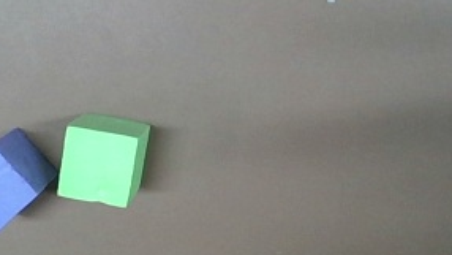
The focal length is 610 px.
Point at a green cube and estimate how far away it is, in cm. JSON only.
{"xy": [103, 148], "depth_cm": 49.8}
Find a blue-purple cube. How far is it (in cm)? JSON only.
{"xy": [8, 175], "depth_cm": 51.0}
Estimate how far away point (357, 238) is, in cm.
55.1
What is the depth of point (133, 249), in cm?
57.3
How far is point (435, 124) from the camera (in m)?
0.528
